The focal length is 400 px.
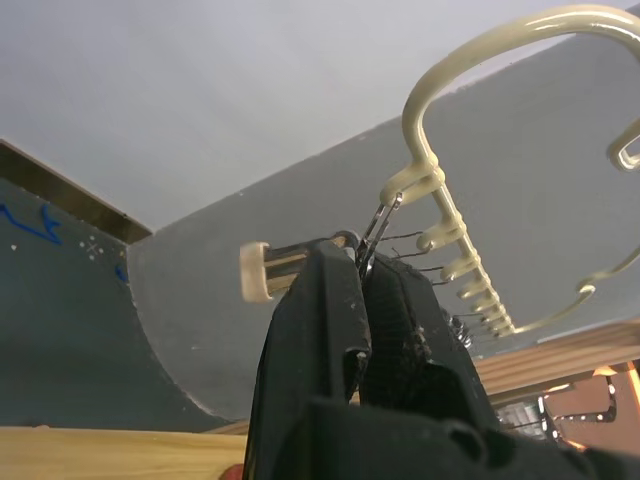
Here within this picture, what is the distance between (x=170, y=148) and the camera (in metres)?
0.845

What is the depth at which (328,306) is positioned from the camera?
68 millimetres

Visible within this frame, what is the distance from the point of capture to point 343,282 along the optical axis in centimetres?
7.4

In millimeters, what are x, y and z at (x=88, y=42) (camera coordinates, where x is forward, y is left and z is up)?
(640, 378, 326)

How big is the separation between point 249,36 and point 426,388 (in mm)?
743

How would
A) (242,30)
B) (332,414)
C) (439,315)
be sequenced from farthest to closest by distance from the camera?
1. (242,30)
2. (439,315)
3. (332,414)

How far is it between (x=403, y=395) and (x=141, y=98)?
81.1cm

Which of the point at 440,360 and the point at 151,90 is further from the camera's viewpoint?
the point at 151,90

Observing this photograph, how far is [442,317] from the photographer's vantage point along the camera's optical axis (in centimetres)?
7.2

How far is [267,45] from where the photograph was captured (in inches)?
27.75

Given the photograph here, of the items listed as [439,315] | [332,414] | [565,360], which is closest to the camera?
[332,414]

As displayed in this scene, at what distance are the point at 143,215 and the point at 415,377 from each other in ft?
3.498

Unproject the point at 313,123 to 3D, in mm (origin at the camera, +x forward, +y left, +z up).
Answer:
(868, 10, 257)

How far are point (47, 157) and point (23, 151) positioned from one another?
0.042 metres

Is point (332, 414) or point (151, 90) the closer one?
point (332, 414)

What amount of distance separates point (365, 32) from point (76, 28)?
0.486 meters

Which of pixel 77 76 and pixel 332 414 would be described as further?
pixel 77 76

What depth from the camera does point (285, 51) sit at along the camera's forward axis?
721 mm

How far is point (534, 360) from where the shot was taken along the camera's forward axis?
49.9 cm

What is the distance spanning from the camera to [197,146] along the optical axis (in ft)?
2.812

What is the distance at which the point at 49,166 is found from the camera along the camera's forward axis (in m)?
0.823

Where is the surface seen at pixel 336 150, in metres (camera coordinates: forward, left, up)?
(0.894, -0.042, 0.203)

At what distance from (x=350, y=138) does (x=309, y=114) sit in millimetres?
109
